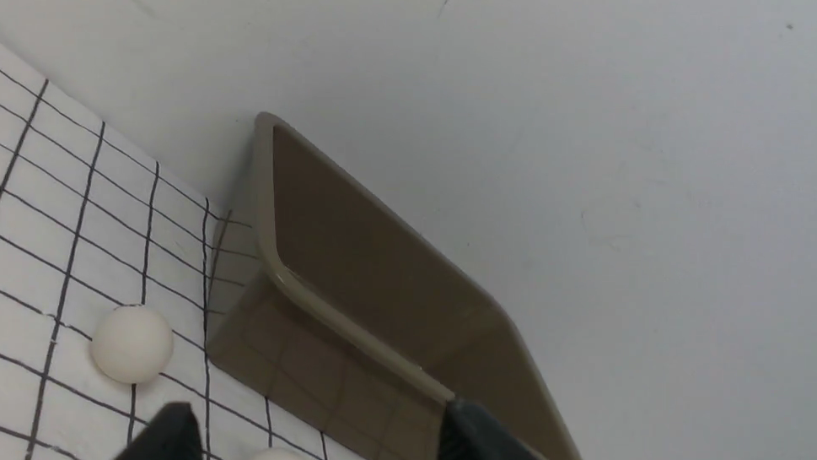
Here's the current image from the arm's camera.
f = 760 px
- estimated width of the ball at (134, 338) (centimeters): 3.9
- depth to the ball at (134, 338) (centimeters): 37.0
